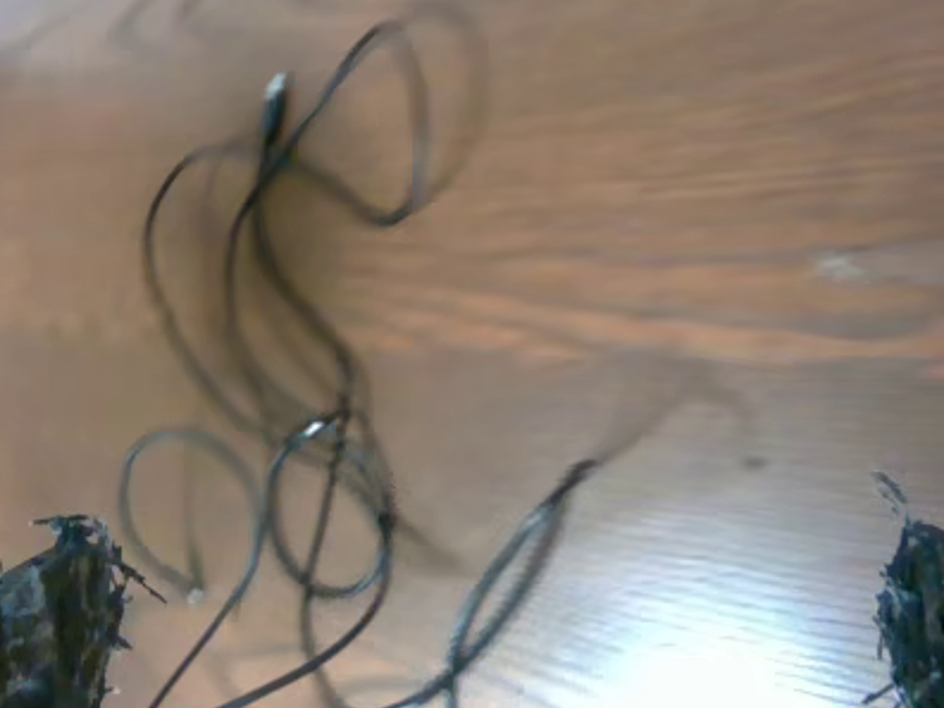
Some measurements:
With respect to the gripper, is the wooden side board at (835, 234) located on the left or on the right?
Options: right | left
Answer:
right
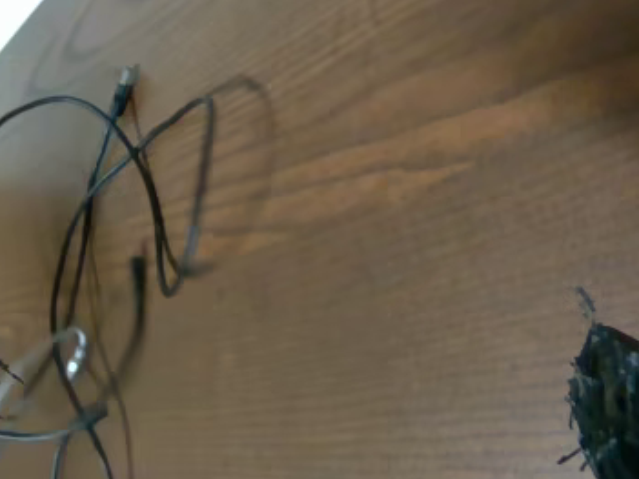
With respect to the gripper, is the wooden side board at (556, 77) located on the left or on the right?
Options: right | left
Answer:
right
